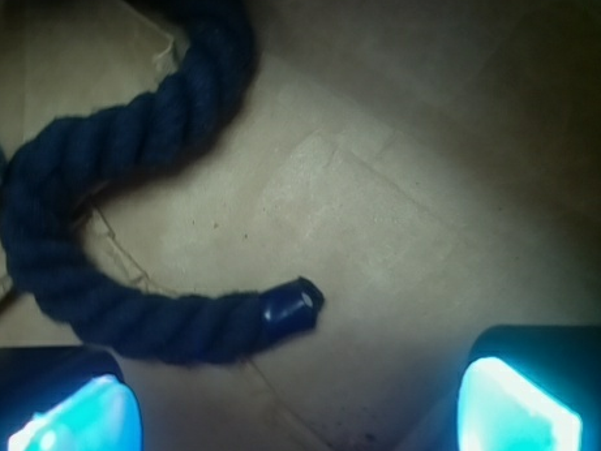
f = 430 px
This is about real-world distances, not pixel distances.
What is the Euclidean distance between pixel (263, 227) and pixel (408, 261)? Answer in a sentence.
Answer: The estimated distance from pixel (408, 261) to pixel (263, 227) is 3.8 cm.
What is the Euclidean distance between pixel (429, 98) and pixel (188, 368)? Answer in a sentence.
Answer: Between pixel (429, 98) and pixel (188, 368), the distance is 9.1 cm.
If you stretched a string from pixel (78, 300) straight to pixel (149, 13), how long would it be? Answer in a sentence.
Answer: The estimated distance from pixel (149, 13) to pixel (78, 300) is 7.9 cm.
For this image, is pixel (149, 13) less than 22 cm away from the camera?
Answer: Yes.
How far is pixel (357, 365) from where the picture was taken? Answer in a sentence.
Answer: The distance from the camera to pixel (357, 365) comes out to 10.8 cm.
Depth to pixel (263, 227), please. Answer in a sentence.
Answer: The distance from the camera to pixel (263, 227) is 11.5 cm.
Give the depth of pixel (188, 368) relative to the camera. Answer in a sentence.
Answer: The estimated depth of pixel (188, 368) from the camera is 11.1 cm.
